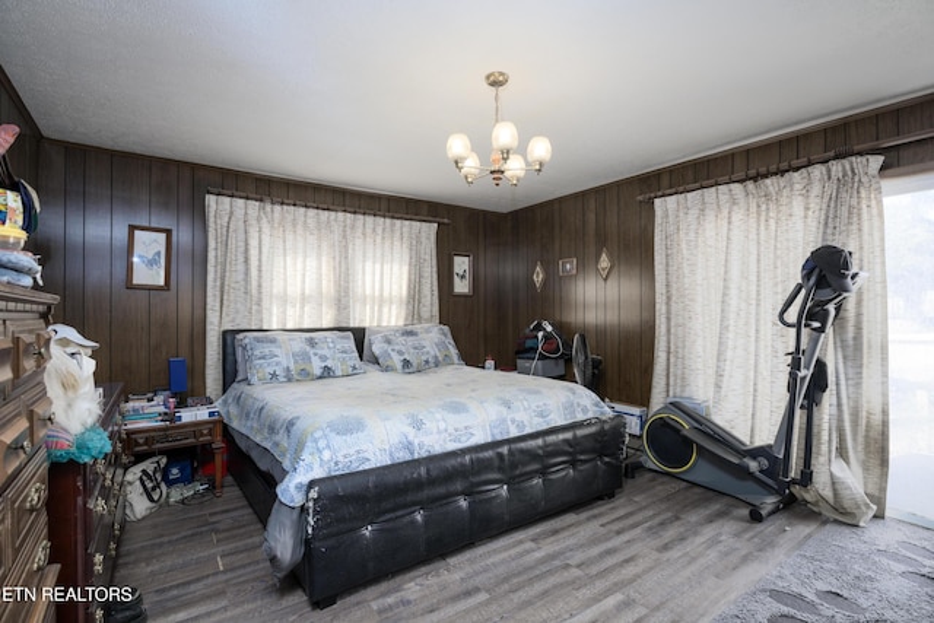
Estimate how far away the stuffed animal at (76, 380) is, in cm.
143.0
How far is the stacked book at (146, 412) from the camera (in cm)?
312.1
